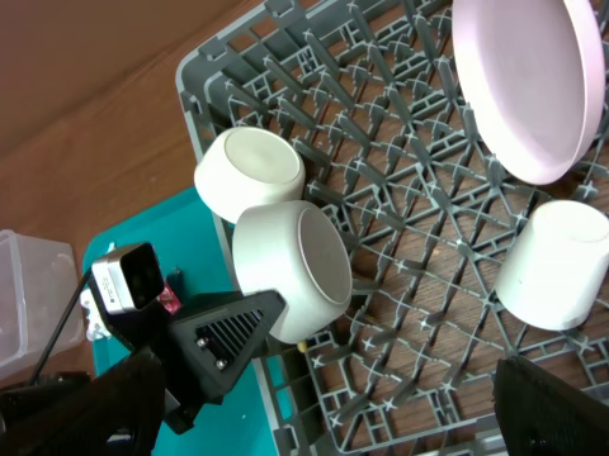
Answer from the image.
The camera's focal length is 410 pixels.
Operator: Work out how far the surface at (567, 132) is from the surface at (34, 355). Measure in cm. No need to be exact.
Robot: 67 centimeters.
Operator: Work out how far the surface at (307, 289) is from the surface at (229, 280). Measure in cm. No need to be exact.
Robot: 27 centimeters.
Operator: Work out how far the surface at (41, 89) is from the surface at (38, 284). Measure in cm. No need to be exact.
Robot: 32 centimeters.
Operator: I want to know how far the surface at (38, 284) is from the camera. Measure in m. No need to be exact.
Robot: 0.60 meters.
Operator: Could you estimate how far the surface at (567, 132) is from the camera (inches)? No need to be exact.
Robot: 11 inches.
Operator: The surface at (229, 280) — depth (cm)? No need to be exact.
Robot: 54 centimeters.
